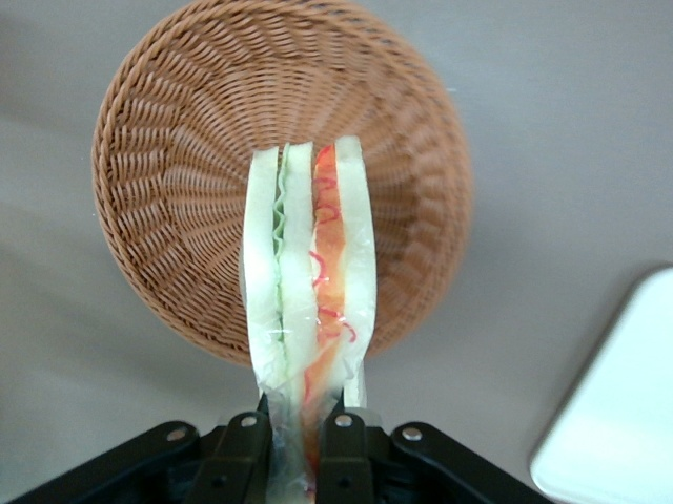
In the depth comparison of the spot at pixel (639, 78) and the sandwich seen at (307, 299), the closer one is the sandwich seen at (307, 299).
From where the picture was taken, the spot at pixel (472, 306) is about 375mm away.
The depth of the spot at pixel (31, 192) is 389mm.
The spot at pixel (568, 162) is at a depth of 327mm.
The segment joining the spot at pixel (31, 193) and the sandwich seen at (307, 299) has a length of 391mm.
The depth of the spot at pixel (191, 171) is 350mm.
